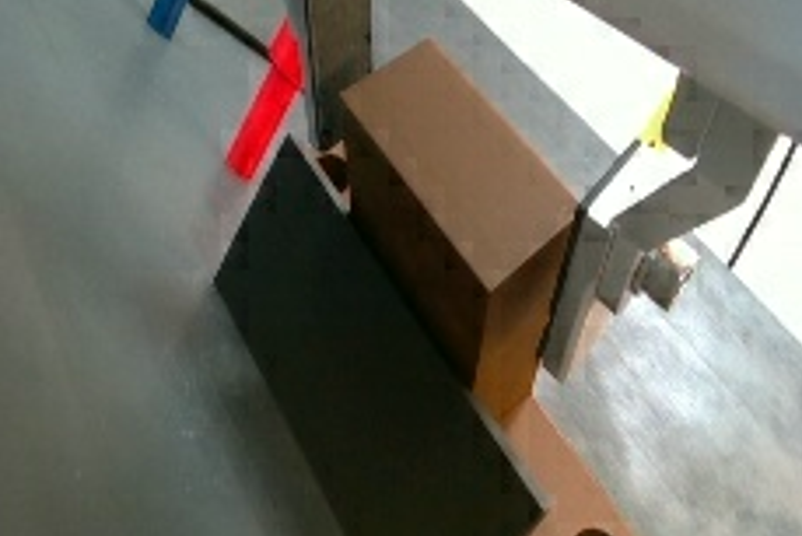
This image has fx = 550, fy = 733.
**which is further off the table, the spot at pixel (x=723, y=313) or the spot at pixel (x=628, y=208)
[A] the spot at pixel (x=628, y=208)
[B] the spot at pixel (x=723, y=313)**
[B]

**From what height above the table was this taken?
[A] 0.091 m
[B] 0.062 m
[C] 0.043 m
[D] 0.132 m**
[A]

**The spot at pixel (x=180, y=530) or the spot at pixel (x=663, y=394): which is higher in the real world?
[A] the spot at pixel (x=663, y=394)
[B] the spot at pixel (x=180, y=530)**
[A]

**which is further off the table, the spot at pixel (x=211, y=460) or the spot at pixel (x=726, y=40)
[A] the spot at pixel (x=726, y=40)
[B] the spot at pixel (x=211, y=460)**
[A]

